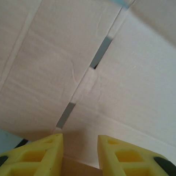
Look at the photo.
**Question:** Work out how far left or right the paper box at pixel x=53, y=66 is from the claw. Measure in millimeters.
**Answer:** 16 mm left

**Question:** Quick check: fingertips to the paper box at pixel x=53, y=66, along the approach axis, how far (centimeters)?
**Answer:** ~1.5 cm

